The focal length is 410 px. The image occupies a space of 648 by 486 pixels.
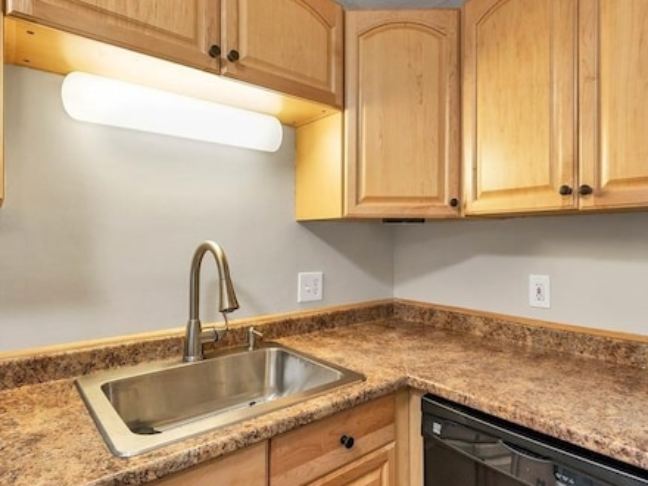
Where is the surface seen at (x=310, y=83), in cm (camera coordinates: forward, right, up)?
(135, -4, 52)

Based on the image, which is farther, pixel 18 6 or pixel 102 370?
pixel 102 370

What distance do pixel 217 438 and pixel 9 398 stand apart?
60 cm

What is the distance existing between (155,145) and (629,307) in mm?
1597

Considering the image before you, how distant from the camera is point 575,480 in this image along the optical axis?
824 millimetres

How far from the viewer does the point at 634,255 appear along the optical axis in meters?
1.22

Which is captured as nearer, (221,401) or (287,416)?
(287,416)

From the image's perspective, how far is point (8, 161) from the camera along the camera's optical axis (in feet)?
3.75

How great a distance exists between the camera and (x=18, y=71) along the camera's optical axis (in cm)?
115

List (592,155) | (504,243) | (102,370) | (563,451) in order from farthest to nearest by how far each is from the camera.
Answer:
(504,243), (102,370), (592,155), (563,451)

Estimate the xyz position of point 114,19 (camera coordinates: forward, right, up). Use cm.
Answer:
(100, -49, 52)

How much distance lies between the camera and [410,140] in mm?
1441

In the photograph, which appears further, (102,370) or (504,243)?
(504,243)

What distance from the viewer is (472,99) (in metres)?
1.35

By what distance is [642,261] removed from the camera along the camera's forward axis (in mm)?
1205

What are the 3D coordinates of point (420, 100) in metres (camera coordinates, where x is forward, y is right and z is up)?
(1.43, 0.34, 0.50)

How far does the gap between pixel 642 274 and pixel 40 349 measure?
1.75 metres

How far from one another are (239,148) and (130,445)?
3.38 feet

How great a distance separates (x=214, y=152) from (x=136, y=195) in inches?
11.9

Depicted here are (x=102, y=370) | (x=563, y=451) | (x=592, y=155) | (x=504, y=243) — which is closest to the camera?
(x=563, y=451)

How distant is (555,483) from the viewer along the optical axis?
2.81 ft

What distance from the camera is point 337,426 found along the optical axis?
1.05 metres

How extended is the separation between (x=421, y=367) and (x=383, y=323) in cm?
67
